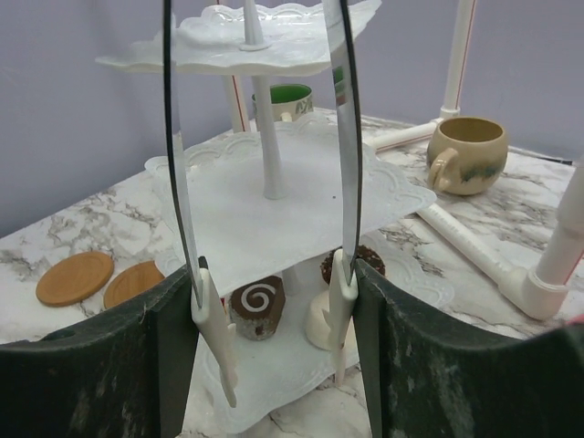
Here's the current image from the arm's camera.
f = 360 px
Query: How far away does the surface at (395,86) sit from the point where this was shot, in meters? A rough figure will do. Just the number.
Result: 0.71
Query: Which lies at a shorter distance from the camera: the surface at (38,210) or the surface at (471,273)?
Result: surface at (471,273)
Query: Camera distance of the surface at (444,108), in meters? A rough figure will do. Just the number.
Result: 0.64
Query: Find the depth of the surface at (66,243). Use meters. A rough figure will do. Just the number.
Result: 0.51
Query: Depth check: which is nearer the camera, the surface at (398,29) or the surface at (308,115)?
Result: surface at (308,115)
